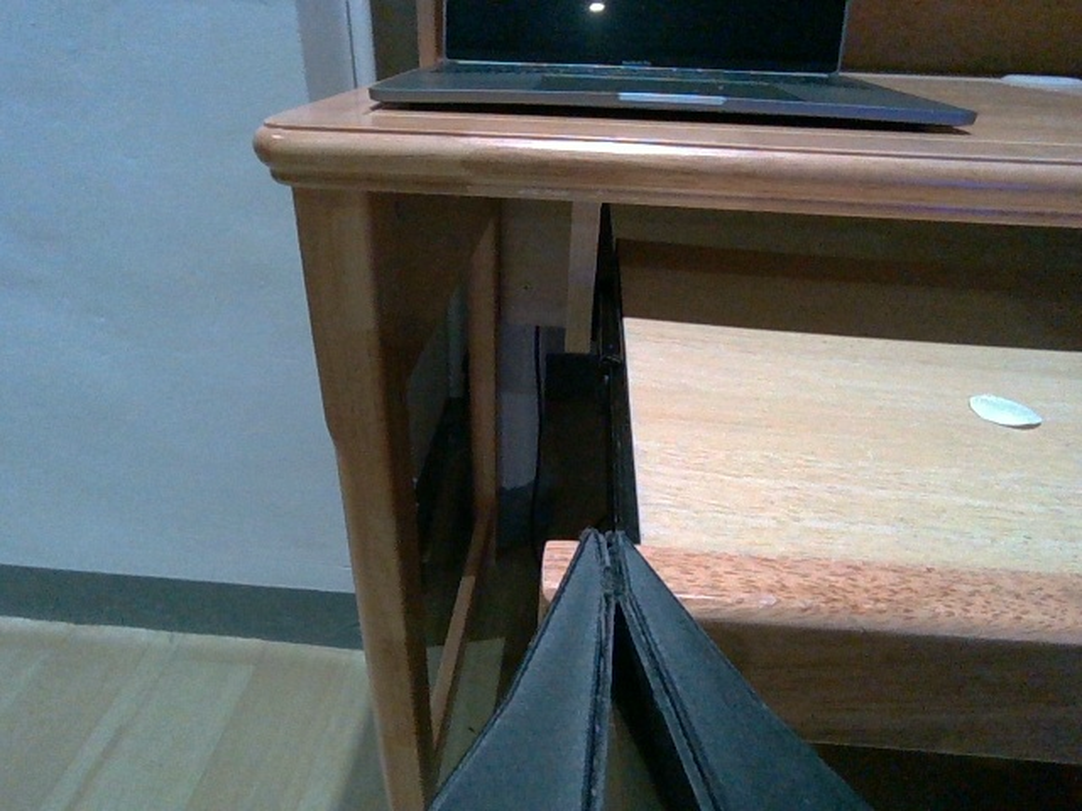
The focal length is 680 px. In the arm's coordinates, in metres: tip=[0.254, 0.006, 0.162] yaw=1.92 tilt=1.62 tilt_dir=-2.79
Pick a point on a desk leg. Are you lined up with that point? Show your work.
Desk leg: at (366, 506)
Going straight down, the gripper lands at: (575, 797)
Error right in the picture ≈ -0.109 m
Error up in the picture ≈ 0.263 m
Picture right, in the arm's axes = (cos(yaw), sin(yaw)) = (cos(1.92), sin(1.92)) = (-0.342, 0.940)
Picture up, in the arm's axes = (-sin(yaw), cos(yaw)) = (-0.940, -0.342)
Move = error right * picture right + error up * picture up = -0.109 * (-0.342, 0.940) + 0.263 * (-0.940, -0.342) = (-0.210, -0.192) m
Goal = tip + move = (0.254, 0.006) + (-0.210, -0.192) = (0.044, -0.186) m
Distance to move = sqrt((-0.210)^2 + (-0.192)^2) = 0.285 m
Lined up (within 0.02 m)? 0.285 >= 0.02, so no
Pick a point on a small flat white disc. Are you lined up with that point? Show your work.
Small flat white disc: at (1005, 409)
Going straight down, the gripper lands at: (575, 797)
Error right in the picture ≈ 0.177 m
Error up in the picture ≈ 0.155 m
Picture right, in the arm's axes = (cos(yaw), sin(yaw)) = (cos(1.92), sin(1.92)) = (-0.342, 0.940)
Picture up, in the arm's axes = (-sin(yaw), cos(yaw)) = (-0.940, -0.342)
Move = error right * picture right + error up * picture up = 0.177 * (-0.342, 0.940) + 0.155 * (-0.940, -0.342) = (-0.206, 0.113) m
Goal = tip + move = (0.254, 0.006) + (-0.206, 0.113) = (0.048, 0.119) m
Distance to move = sqrt((-0.206)^2 + 0.113^2) = 0.235 m
Lined up (within 0.02 m)? 0.235 >= 0.02, so no
